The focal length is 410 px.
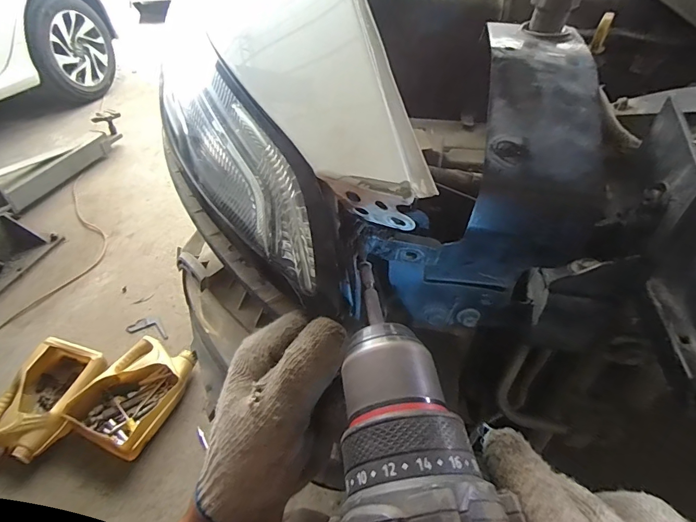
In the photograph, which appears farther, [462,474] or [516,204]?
[516,204]

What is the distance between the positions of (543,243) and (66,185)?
221.8cm

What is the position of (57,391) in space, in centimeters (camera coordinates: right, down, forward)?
(-83.6, 37.5, 109.4)

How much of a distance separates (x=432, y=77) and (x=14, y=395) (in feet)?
4.104

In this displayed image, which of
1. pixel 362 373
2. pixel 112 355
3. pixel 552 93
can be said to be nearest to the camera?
pixel 362 373

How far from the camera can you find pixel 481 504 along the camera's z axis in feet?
0.420

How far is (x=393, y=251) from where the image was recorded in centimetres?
24.4

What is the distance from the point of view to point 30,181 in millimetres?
1697

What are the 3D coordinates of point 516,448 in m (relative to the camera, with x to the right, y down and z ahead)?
(0.064, 0.073, 0.164)

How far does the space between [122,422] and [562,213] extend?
114.1 cm

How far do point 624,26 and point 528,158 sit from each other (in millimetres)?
436

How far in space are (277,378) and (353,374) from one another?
47 mm

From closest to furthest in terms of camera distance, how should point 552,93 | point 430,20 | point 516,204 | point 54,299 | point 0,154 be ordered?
point 516,204 < point 552,93 < point 430,20 < point 54,299 < point 0,154

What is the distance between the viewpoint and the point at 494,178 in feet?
0.717

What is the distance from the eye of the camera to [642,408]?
0.372 meters

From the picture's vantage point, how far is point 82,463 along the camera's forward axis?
0.954 metres

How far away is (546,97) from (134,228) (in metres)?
1.674

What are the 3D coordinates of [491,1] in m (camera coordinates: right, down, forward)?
(0.125, -0.229, 0.372)

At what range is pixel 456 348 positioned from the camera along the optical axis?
1.590 ft

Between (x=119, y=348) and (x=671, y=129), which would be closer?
(x=671, y=129)

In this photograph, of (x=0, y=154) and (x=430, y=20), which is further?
(x=0, y=154)

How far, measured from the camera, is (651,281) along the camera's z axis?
22.7 centimetres

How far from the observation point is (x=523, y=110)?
239 millimetres
